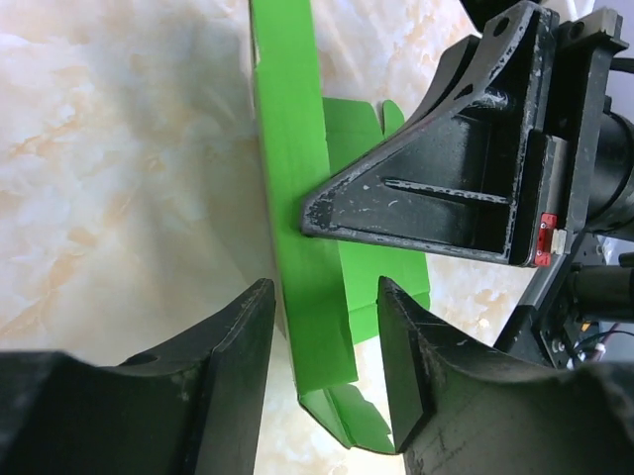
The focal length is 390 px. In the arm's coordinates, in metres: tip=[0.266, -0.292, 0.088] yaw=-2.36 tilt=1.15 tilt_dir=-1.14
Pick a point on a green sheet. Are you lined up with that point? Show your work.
Green sheet: at (329, 276)
Spot straight below the gripper: (324, 287)
Error right in the image ≈ -0.001 m
Error up in the image ≈ 0.004 m
Image right, in the arm's axes = (cos(yaw), sin(yaw)) = (cos(-2.36), sin(-2.36)) = (-0.710, -0.704)
Image up, in the arm's axes = (-sin(yaw), cos(yaw)) = (0.704, -0.710)
Move = error right × image right + error up × image up = -0.001 × (-0.710, -0.704) + 0.004 × (0.704, -0.710) = (0.004, -0.002) m
Goal = tip + move = (0.266, -0.292) + (0.004, -0.002) = (0.270, -0.294) m
Length of the move = √(0.004² + (-0.002)²) = 0.004 m
Lined up (within 0.02 m)? 0.004 < 0.02, so yes
